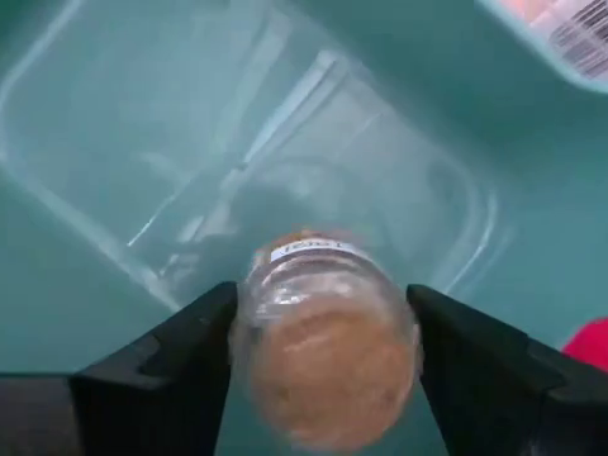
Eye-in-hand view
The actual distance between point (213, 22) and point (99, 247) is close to 9.9 cm.
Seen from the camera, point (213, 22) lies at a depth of 16.2 cm.
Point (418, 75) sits 15.9 cm from the camera.
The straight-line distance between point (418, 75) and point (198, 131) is 8.7 cm.
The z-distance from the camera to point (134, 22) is 15.6 cm.
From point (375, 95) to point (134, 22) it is 10.0 cm.
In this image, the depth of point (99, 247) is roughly 14.2 cm.
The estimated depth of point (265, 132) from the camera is 16.1 cm.
